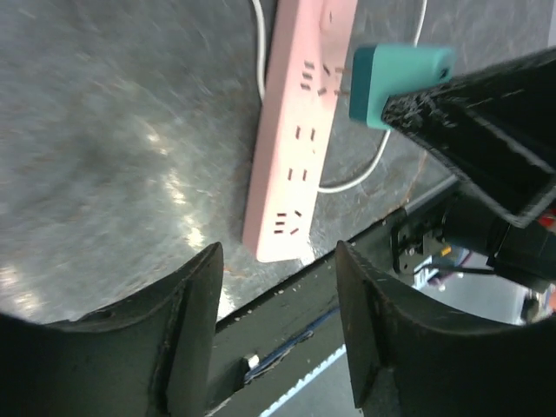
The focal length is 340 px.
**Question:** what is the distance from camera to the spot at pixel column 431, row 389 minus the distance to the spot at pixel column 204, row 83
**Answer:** -14.9 cm

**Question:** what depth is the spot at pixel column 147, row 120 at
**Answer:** 19.6 cm

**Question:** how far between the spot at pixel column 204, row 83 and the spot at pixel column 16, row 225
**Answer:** 12.8 cm

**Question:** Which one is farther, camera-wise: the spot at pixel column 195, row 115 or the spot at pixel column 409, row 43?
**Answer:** The spot at pixel column 409, row 43

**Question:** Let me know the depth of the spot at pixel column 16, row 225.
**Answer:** 17.3 cm

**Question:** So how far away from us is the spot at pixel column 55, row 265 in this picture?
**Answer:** 18.9 cm

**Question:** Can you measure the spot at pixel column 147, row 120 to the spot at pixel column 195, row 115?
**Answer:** 3.0 cm

